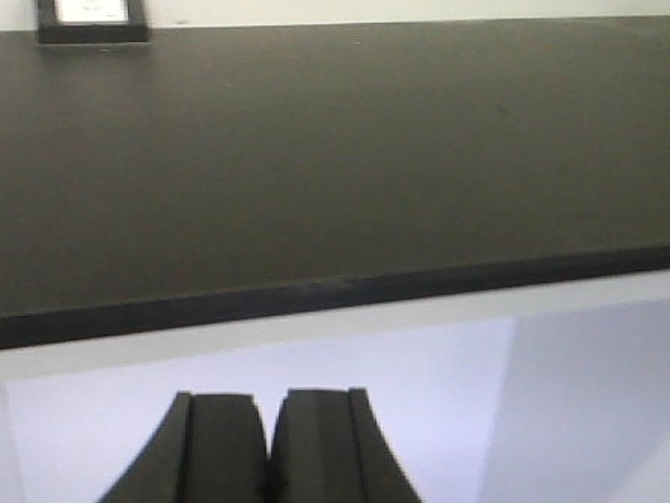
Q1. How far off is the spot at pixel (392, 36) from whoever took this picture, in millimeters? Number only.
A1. 1106

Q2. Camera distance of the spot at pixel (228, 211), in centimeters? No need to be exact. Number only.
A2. 55

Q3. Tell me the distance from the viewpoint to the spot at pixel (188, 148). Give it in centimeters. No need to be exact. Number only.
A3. 66

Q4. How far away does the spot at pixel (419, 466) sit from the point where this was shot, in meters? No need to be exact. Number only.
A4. 1.16

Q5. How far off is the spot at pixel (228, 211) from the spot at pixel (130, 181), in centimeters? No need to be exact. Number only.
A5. 10

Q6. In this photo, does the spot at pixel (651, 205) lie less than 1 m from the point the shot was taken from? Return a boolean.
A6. true

